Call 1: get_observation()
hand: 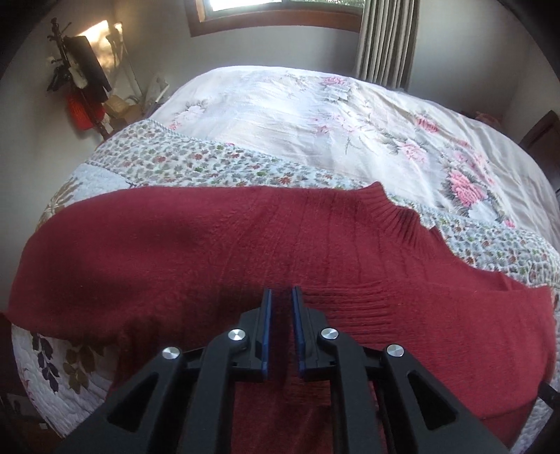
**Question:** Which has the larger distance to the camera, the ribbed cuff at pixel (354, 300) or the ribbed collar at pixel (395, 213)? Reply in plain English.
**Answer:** I think the ribbed collar.

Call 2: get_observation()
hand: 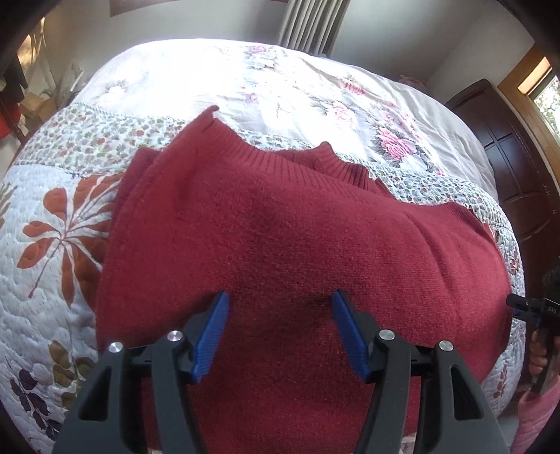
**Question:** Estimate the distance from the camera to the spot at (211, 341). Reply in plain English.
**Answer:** The depth is 3.2 in.

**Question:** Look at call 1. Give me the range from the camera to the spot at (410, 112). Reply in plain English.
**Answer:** The camera is 23.0 in from the spot at (410, 112).

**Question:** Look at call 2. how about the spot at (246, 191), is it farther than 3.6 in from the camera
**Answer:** Yes.

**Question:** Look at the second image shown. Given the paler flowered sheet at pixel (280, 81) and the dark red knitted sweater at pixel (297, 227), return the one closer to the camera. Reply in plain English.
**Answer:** The dark red knitted sweater is nearer the lens.

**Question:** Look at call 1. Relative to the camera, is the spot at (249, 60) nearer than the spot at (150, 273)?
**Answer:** No.

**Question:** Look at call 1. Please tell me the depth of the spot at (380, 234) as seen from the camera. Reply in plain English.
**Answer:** The spot at (380, 234) sits about 8.1 in away.

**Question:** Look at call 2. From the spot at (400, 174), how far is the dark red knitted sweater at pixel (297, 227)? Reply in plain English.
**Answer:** Just about 13.6 in.

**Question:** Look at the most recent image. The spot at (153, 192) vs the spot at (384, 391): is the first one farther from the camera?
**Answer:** Yes.

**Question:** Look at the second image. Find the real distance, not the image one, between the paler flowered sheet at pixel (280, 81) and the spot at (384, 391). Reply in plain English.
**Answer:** Roughly 30.3 in.

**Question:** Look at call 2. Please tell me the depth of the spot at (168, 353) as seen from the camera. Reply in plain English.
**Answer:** Depth: 2.4 in.

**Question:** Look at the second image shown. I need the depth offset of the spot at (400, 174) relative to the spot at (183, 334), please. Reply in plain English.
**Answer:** Estimated 11.7 in.

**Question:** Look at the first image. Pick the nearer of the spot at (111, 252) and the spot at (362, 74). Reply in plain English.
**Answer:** The spot at (111, 252), I think.

